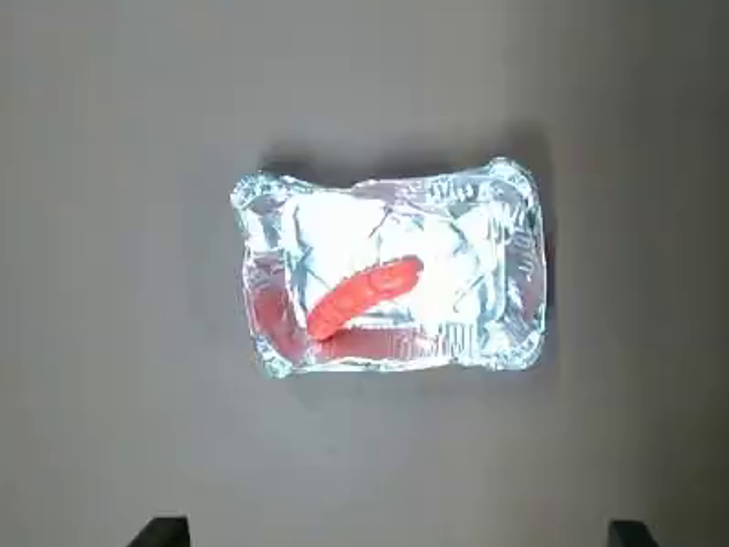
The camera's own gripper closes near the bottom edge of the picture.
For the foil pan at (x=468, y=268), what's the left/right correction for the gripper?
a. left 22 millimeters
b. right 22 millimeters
b
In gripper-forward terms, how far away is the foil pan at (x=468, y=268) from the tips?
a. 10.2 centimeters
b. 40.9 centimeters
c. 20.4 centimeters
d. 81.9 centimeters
b
